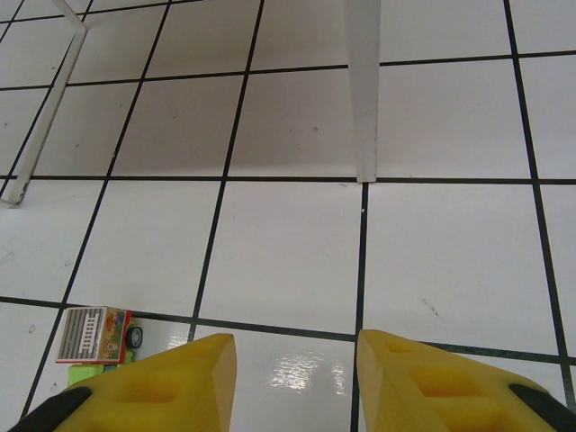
How far away does the striped-top green toy at (94,335) sit from the point where this was shot?
=> About 18.9 cm
Any idea how far the spot at pixel (100,80) is from the striped-top green toy at (94,335)?
=> About 24.8 cm
Along the viewing direction, how far away is the spot at pixel (216,337)?
=> About 8.4 cm
In this picture, how far from the camera is the spot at pixel (109,139)?
=> About 29.6 cm
